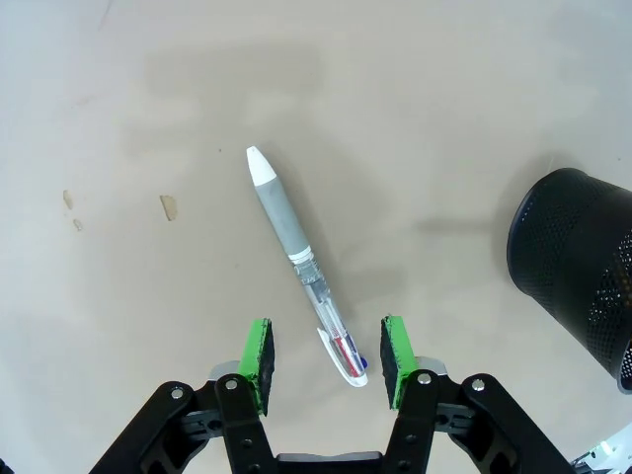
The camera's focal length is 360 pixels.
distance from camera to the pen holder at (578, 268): 0.122 m
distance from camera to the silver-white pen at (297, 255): 0.159 m
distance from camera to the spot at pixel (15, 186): 0.144 m
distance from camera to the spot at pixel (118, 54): 0.129 m
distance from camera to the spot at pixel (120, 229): 0.158 m
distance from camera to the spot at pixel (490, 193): 0.164 m
